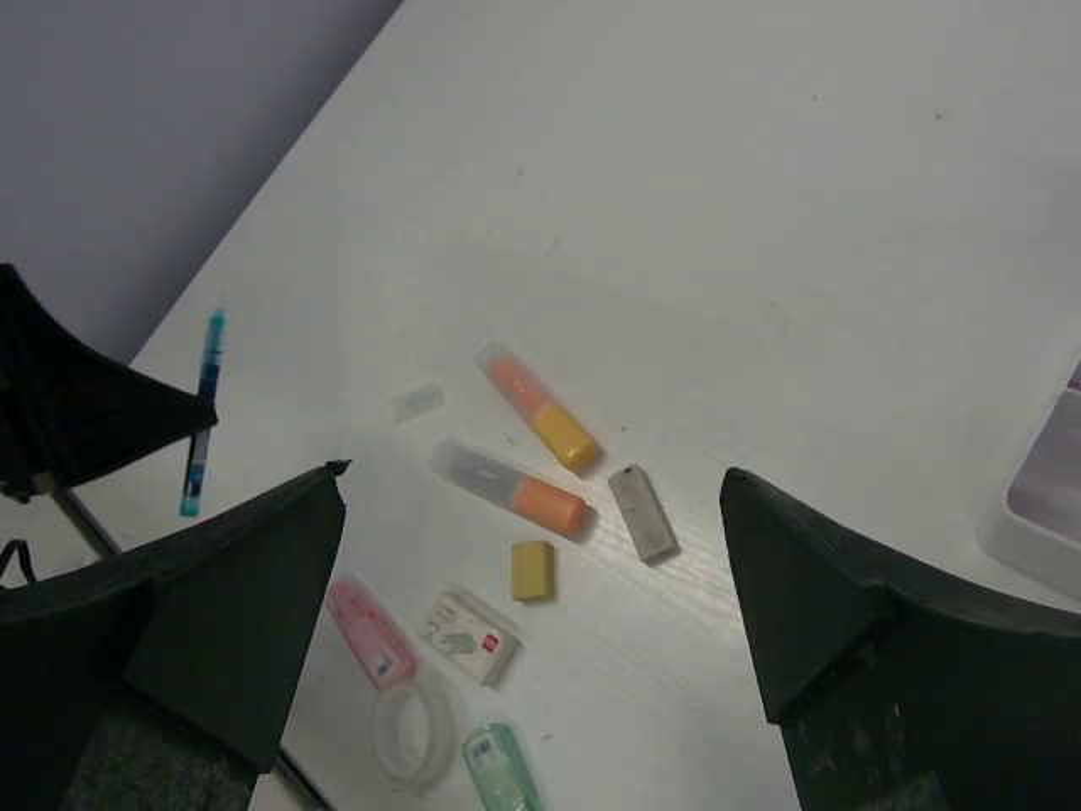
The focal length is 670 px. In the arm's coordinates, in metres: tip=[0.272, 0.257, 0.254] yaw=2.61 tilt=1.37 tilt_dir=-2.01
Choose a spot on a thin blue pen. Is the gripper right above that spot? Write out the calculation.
Thin blue pen: at (196, 463)
Spot straight below the gripper: (730, 634)
Offset right in the image: about -0.245 m
Offset up in the image: about 0.079 m
Image right, in the arm's axes = (cos(yaw), sin(yaw)) = (cos(2.61), sin(2.61)) = (-0.862, 0.507)
Image up, in the arm's axes = (-sin(yaw), cos(yaw)) = (-0.507, -0.862)
Move = offset right * image right + offset up * image up = -0.245 * (-0.862, 0.507) + 0.079 * (-0.507, -0.862) = (0.171, -0.192) m
New position = tip + move = (0.272, 0.257) + (0.171, -0.192) = (0.443, 0.065) m
Distance to move = sqrt(0.171^2 + (-0.192)^2) = 0.257 m
Lined up (within 0.02 m)? 0.257 >= 0.02, so no
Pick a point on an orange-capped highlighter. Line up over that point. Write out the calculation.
Orange-capped highlighter: at (553, 423)
Spot straight below the gripper: (730, 634)
Offset right in the image: about -0.091 m
Offset up in the image: about 0.127 m
Image right, in the arm's axes = (cos(yaw), sin(yaw)) = (cos(2.61), sin(2.61)) = (-0.862, 0.507)
Image up, in the arm's axes = (-sin(yaw), cos(yaw)) = (-0.507, -0.862)
Move = offset right * image right + offset up * image up = -0.091 * (-0.862, 0.507) + 0.127 * (-0.507, -0.862) = (0.014, -0.156) m
New position = tip + move = (0.272, 0.257) + (0.014, -0.156) = (0.286, 0.101) m
Distance to move = sqrt(0.014^2 + (-0.156)^2) = 0.157 m
Lined up before moving (within 0.02 m)? 0.157 >= 0.02, so no
